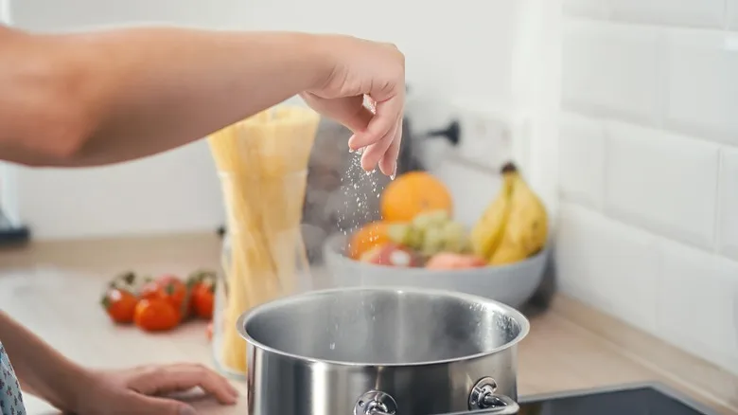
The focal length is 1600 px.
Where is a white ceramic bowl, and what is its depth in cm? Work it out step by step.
Pixel: (460, 279)
Opposite edges: (327, 266), (539, 283)
Apparent size = √((539 - 327)² + (283 - 266)²) = 213 px
Physical size ≈ 24.5 cm
Depth = focal length × physical size / apparent size = 1600 × 24.5 / 213 = 184.0 cm
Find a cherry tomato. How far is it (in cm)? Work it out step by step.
Pixel: (167, 292)
Opposite edges: (146, 283), (187, 298)
Apparent size = √((187 - 146)² + (298 - 283)²) = 44 px
Physical size ≈ 5.3 cm
Depth = focal length × physical size / apparent size = 1600 × 5.3 / 44 = 192.7 cm
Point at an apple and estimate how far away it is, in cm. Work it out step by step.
Pixel: (454, 261)
Opposite edges: (426, 262), (486, 261)
Apparent size = √((486 - 426)² + (262 - 261)²) = 60 px
Physical size ≈ 7.0 cm
Depth = focal length × physical size / apparent size = 1600 × 7.0 / 60 = 186.7 cm
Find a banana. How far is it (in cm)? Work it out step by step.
Pixel: (521, 225)
Opposite edges: (514, 261), (527, 184)
Apparent size = √((527 - 514)² + (261 - 184)²) = 78 px
Physical size ≈ 9.3 cm
Depth = focal length × physical size / apparent size = 1600 × 9.3 / 78 = 190.8 cm
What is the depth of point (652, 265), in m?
1.75
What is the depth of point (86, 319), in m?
1.94
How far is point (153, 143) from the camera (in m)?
1.20
